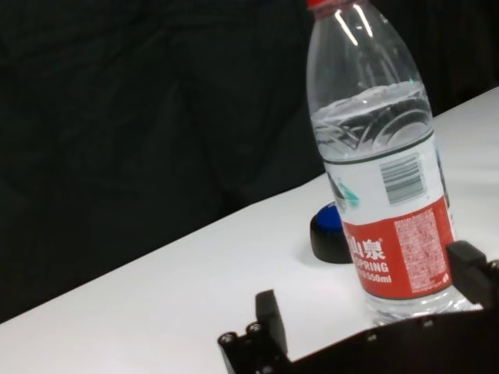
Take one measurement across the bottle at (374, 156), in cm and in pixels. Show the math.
Physical size: about 6.0 cm
Opposite edges: (325, 166), (435, 145)
Size in the image = sqrt((435 - 325)^2 + (166 - 145)^2) = 112 px
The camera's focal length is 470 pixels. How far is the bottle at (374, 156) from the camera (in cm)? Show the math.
Depth = focal length * physical size / size in the image = 470 * 6.0 / 112 = 25.2 cm
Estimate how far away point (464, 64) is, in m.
0.80
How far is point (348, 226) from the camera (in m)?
0.28
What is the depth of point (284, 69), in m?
0.62
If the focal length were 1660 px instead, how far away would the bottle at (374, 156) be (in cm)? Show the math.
Depth = focal length * physical size / size in the image = 1660 * 6.0 / 112 = 88.9 cm
